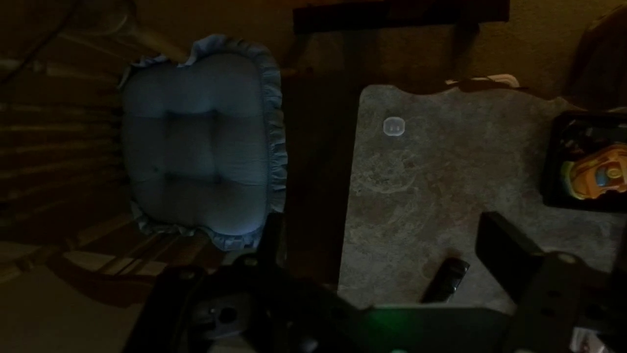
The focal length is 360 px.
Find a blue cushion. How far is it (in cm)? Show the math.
Location: (196, 142)
Edges: (195, 41), (212, 241)
Span in pixels = sqrt((212 - 195)^2 + (241 - 41)^2) = 201 px
Real span ≈ 46.9 cm
Distance = focal length * real span / span in pixels = 360 * 46.9 / 201 = 84.0 cm
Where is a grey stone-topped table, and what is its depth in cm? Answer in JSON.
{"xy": [431, 162], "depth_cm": 68.5}
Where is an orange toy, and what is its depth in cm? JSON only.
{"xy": [600, 172], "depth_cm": 59.9}
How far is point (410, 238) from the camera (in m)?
0.72
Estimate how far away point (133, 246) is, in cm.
86.7
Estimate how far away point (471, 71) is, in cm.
119.1
